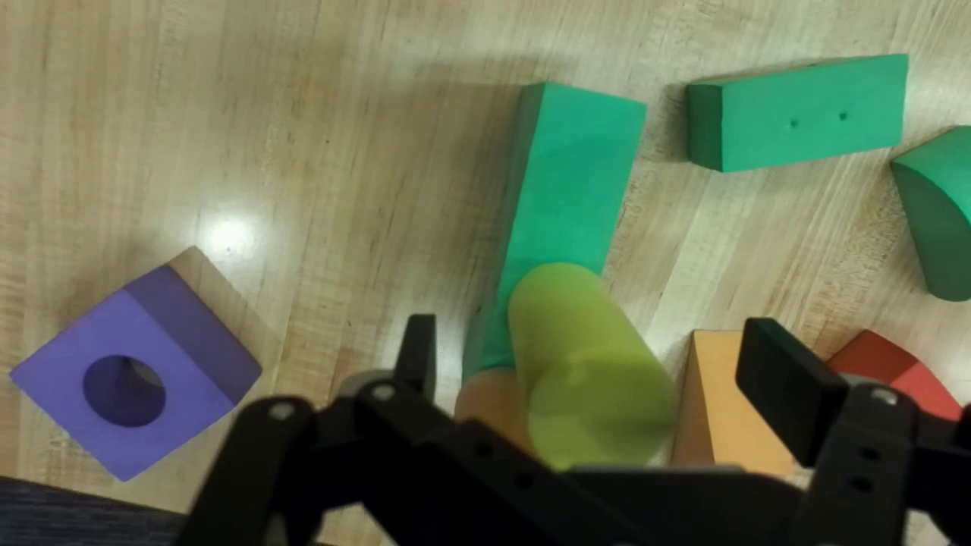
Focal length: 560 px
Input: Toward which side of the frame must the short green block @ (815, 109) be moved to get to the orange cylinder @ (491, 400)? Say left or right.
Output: Left.
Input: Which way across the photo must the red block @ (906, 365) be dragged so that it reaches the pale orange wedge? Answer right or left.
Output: Left.
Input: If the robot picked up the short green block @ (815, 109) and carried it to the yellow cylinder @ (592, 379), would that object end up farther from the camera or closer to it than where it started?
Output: Closer.
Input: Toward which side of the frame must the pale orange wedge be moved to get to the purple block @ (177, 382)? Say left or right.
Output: Left.
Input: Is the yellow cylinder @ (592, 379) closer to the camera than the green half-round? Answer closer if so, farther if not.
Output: Closer.
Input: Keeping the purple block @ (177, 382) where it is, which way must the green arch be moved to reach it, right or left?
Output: Left.
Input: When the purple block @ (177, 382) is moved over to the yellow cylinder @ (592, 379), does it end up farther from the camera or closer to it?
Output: Closer.
